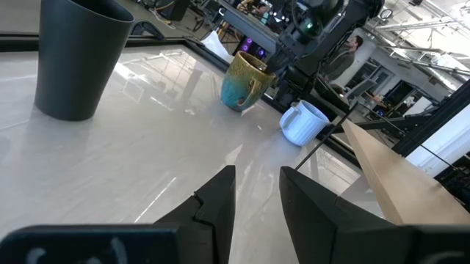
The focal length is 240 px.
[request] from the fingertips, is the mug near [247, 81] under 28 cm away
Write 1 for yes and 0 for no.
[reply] 0
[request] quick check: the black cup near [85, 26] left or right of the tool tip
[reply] Left, no doubt.
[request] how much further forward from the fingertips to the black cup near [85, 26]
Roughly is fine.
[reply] 14 cm along the approach axis.
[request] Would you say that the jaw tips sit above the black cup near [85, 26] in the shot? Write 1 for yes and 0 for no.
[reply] 0.
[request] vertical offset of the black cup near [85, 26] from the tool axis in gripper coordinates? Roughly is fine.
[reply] It's 7 cm up in the gripper's frame.
